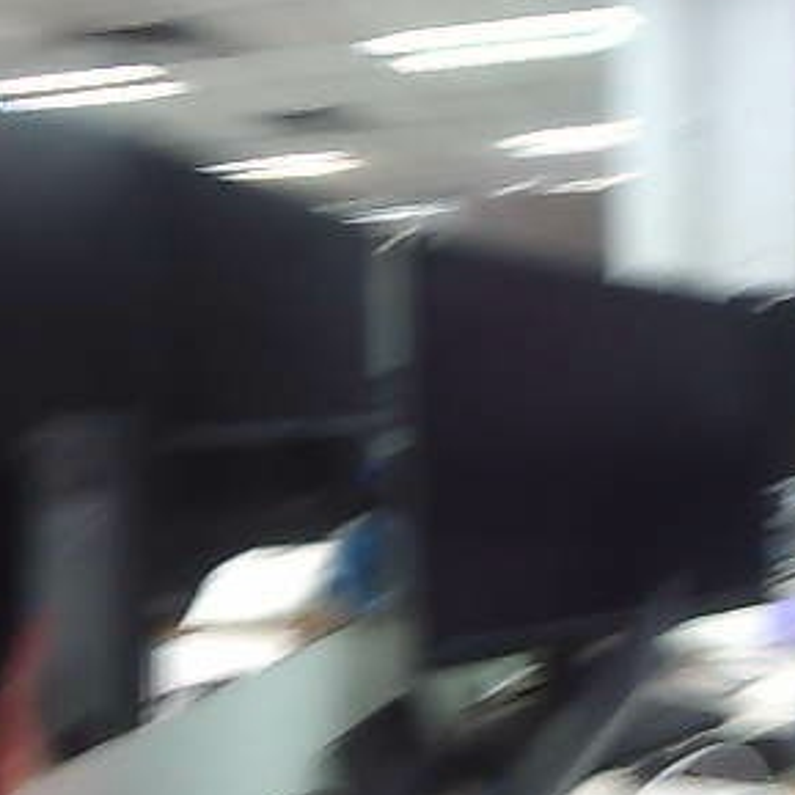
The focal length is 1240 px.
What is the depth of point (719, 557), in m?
1.38
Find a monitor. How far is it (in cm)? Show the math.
Position in the image: (587, 466)
Opposite edges: (587, 276), (587, 639)
Size in the image = 639 − 276 = 363 px
Actual size ≈ 34.7 cm
Depth = focal length × actual size / size in the image = 1240 × 34.7 / 363 = 118.5 cm
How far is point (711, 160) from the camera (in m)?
3.50
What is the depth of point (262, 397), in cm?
112.7
